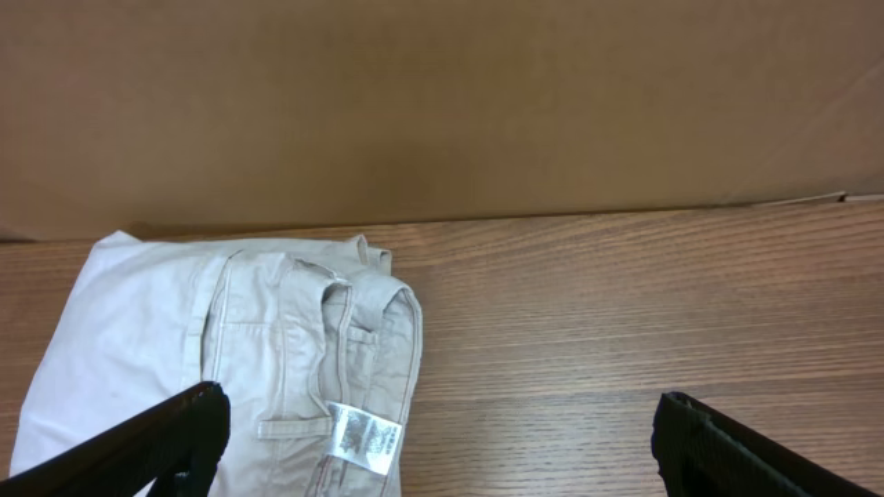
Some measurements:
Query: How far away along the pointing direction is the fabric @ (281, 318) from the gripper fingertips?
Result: about 8.0 in
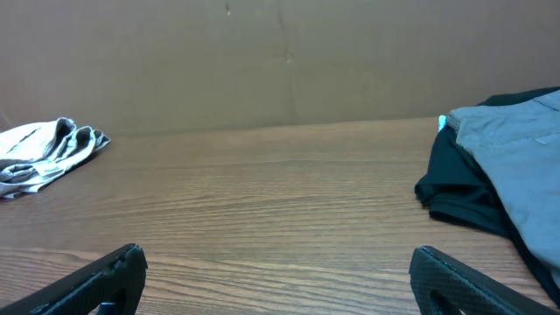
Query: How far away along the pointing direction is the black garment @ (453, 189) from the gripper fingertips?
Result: about 8.7 in
